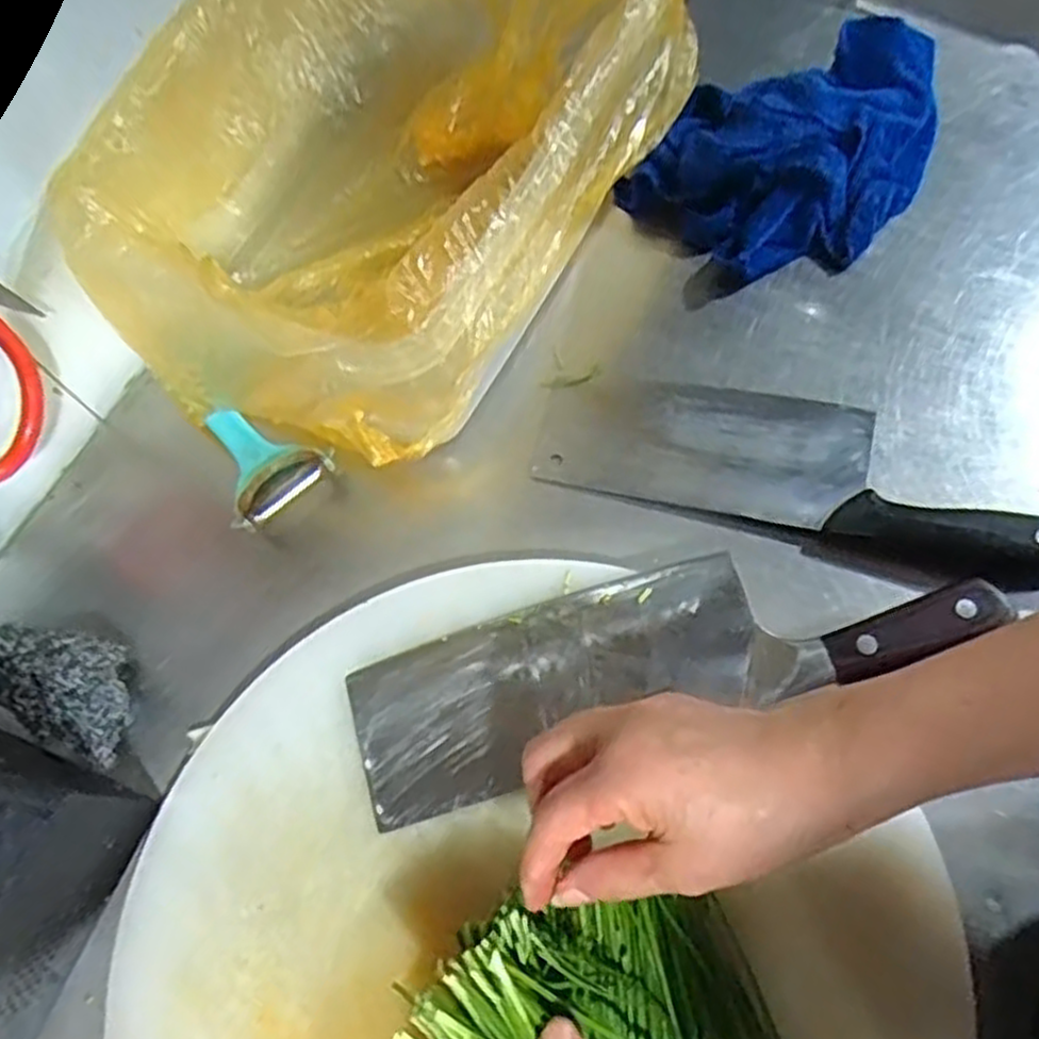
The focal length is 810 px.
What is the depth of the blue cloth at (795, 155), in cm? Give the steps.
Edges: (925, 35), (718, 289)
Actual size ≈ 20.3 cm
Apparent size = √((925 - 718)² + (289 - 35)²) = 328 px
Depth = focal length · actual size / apparent size = 810 · 20.3 / 328 = 50.1 cm
